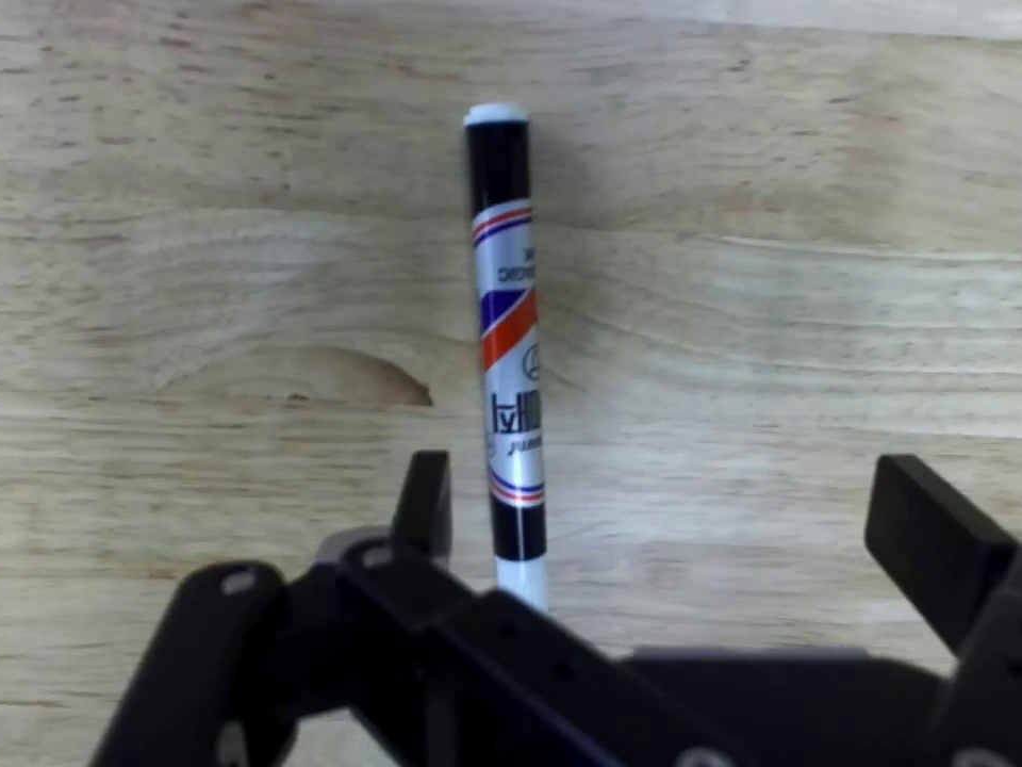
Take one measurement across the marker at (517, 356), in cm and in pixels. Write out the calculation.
Real span ≈ 1.5 cm
Endpoints: (481, 358), (538, 355)
Span in the image = √((538 - 481)² + (358 - 355)²) = 57 px
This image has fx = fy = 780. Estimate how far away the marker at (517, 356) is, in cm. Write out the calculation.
Depth = focal length · real span / span in the image = 780 · 1.5 / 57 = 20.5 cm
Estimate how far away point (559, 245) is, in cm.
20.8
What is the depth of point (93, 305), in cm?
21.3
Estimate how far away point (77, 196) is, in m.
0.206
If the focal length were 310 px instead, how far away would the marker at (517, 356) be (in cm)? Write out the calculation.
Depth = focal length · real span / span in the image = 310 · 1.5 / 57 = 8.2 cm
